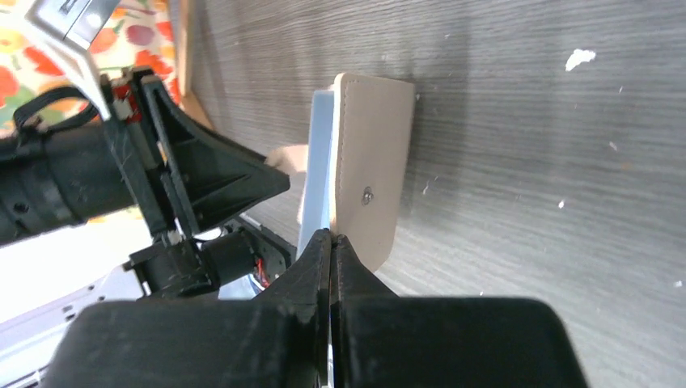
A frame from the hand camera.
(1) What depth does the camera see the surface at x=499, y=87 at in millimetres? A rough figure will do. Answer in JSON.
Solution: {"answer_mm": 165}
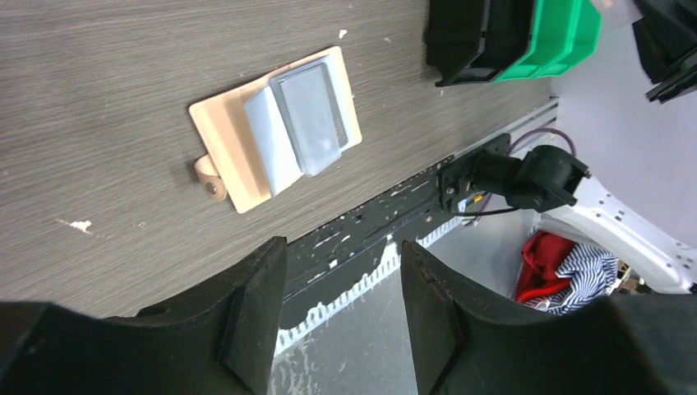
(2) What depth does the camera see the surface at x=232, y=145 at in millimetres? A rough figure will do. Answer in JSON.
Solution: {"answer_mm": 301}
